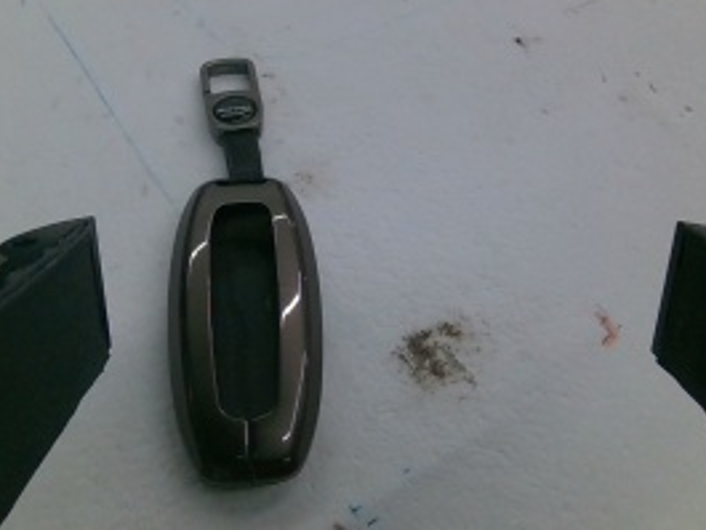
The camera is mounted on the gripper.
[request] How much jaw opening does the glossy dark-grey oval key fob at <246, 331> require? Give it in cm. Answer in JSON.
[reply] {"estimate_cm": 3.8}
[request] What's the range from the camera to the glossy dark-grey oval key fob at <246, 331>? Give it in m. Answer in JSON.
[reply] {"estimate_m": 0.153}
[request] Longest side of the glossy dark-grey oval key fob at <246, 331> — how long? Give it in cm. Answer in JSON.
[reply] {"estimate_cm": 8.5}
